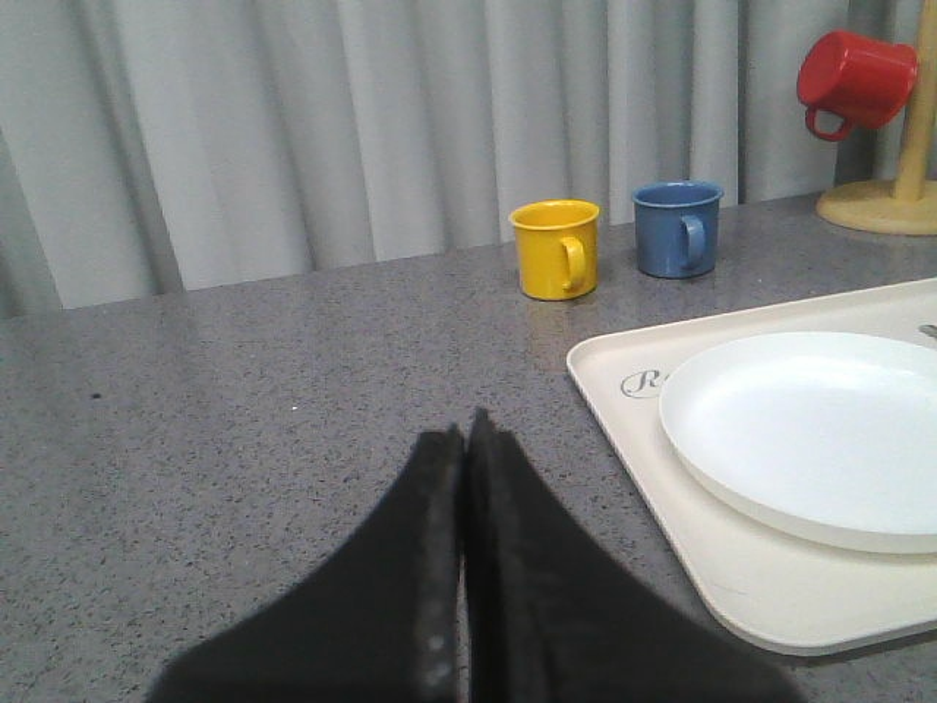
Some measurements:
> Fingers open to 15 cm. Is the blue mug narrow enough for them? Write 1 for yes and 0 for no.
1
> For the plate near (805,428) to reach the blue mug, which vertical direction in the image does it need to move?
up
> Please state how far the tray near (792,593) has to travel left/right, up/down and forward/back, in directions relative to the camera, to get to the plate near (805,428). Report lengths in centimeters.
right: 5.3 cm, up: 5.4 cm, forward: 10.3 cm
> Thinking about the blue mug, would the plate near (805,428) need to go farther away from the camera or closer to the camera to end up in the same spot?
farther
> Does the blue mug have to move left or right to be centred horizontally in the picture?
left
